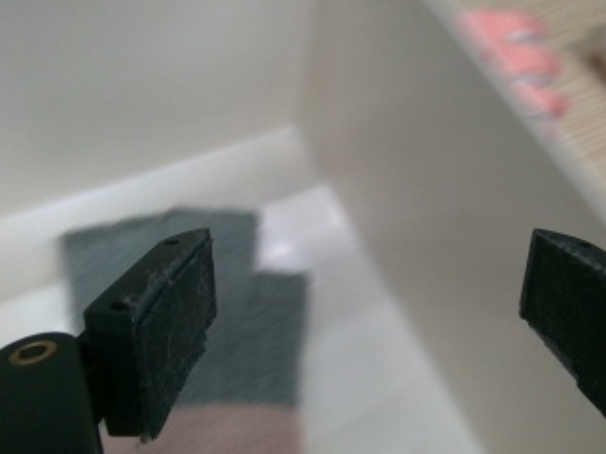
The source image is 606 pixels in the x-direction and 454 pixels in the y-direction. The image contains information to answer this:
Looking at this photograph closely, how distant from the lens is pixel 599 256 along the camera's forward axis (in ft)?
0.243

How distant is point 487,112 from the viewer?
0.147 meters

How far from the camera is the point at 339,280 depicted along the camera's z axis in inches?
9.11

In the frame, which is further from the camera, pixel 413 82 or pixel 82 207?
pixel 82 207

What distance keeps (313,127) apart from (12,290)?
0.586 feet

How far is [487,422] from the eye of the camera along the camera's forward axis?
0.642ft

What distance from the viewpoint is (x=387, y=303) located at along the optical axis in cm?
22.9

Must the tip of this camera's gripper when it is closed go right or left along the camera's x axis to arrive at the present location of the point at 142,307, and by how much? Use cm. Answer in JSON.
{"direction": "left", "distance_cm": 4.3}

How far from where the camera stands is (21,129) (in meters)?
0.195

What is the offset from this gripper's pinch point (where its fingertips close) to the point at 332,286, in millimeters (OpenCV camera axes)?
(-1, 26, 117)

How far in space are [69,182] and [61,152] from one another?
20 mm

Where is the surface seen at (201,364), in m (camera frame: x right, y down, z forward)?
(-0.049, 0.068, 0.207)

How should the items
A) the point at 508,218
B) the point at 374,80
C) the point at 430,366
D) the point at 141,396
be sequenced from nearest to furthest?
1. the point at 141,396
2. the point at 508,218
3. the point at 374,80
4. the point at 430,366

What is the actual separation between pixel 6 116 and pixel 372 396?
214 mm

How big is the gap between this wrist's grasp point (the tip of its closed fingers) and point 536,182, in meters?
0.073

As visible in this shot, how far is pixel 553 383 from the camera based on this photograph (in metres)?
0.159

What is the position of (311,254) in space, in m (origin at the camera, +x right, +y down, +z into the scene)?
(0.005, 0.016, 0.236)

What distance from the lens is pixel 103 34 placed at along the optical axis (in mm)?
178

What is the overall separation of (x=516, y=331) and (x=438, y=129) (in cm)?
9.2

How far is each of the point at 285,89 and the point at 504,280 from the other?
159mm

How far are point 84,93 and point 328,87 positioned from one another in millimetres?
118

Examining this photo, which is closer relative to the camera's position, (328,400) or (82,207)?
(328,400)

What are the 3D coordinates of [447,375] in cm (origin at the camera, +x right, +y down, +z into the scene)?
(7.6, 7.8, 21.0)

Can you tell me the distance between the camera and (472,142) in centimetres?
15.7

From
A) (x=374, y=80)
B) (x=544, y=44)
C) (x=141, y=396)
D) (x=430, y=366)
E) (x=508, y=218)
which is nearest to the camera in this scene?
(x=141, y=396)

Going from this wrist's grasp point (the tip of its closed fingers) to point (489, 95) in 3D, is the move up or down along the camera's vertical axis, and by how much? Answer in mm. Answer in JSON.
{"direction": "up", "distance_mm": 55}

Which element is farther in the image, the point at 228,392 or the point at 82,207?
the point at 82,207
